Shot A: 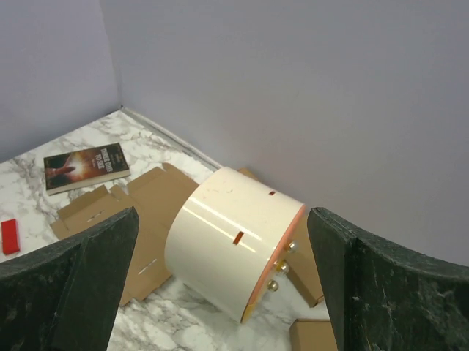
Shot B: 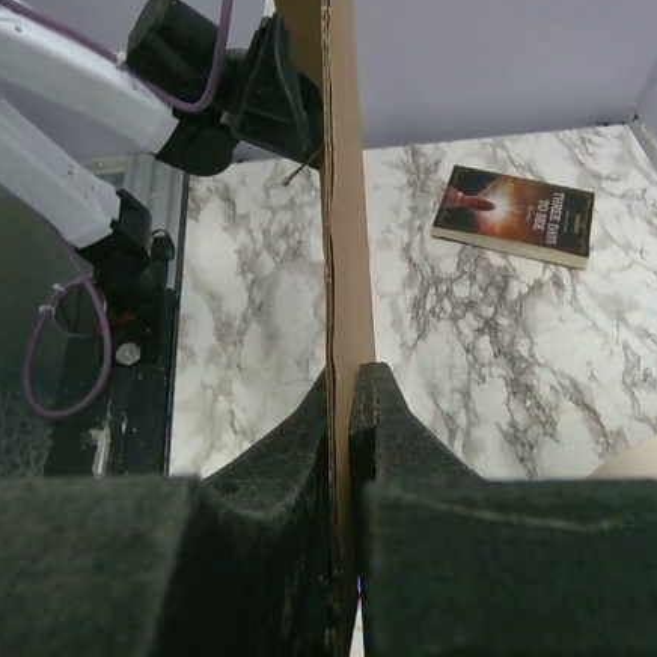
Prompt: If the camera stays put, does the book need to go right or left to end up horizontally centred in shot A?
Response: right

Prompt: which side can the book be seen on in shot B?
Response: right

